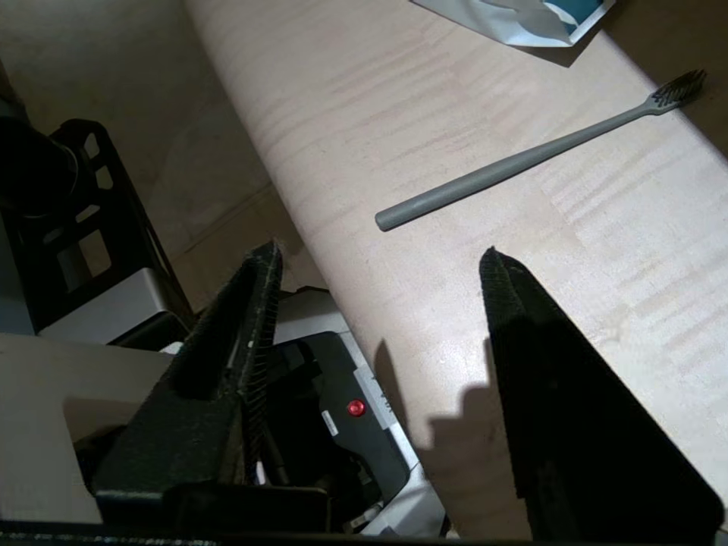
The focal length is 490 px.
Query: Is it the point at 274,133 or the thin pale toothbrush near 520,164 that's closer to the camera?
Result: The thin pale toothbrush near 520,164
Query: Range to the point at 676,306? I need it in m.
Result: Approximately 0.238 meters
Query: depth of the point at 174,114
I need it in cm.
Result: Approximately 133.2 centimeters
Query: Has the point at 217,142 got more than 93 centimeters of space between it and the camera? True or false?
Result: True
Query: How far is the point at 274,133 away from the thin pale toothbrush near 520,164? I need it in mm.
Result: Approximately 157 millimeters
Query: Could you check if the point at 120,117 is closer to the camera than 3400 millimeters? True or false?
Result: True
